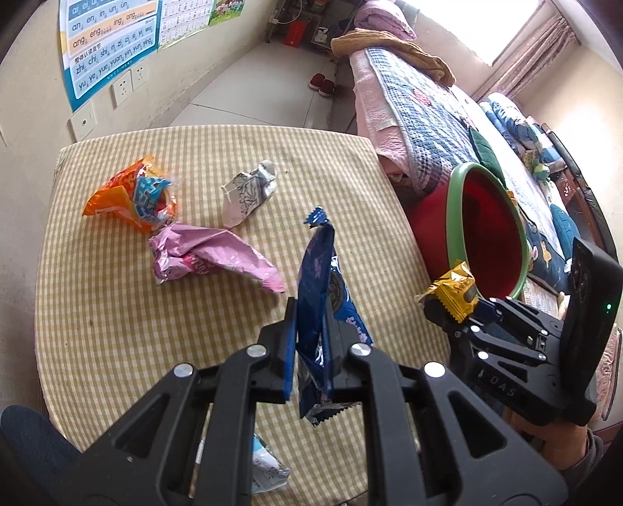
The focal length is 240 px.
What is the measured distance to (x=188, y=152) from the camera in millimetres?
282

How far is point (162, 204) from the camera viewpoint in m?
0.19

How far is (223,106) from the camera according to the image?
99.1 cm

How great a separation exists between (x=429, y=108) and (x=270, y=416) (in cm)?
84.2

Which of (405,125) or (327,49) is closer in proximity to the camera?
(405,125)

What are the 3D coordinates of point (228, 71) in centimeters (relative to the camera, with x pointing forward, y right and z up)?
(114.6, -50.5, 108.0)

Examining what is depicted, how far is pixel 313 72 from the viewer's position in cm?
146.5

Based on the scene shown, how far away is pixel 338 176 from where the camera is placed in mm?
352

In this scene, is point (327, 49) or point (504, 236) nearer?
point (504, 236)

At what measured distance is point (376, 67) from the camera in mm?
704

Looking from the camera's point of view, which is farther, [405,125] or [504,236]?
[405,125]

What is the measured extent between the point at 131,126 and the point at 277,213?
0.74m

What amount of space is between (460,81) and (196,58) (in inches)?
107.36

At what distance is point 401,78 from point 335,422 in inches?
36.95

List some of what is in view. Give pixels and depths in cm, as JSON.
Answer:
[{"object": "pink wrapper", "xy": [206, 253], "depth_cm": 20.3}, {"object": "crumpled grey-white wrapper", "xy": [249, 191], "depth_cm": 23.3}, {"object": "blue Oreo wrapper", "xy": [317, 273], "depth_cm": 10.5}, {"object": "orange wrapper", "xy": [132, 195], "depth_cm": 18.7}, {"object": "checked tablecloth", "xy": [117, 331], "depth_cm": 16.8}, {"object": "bed", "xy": [428, 117], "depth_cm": 54.8}]

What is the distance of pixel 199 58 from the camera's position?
79.4cm

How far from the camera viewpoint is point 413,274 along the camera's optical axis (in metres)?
0.32

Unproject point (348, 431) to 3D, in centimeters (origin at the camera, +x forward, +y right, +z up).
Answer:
(20.2, 4.2, -20.6)
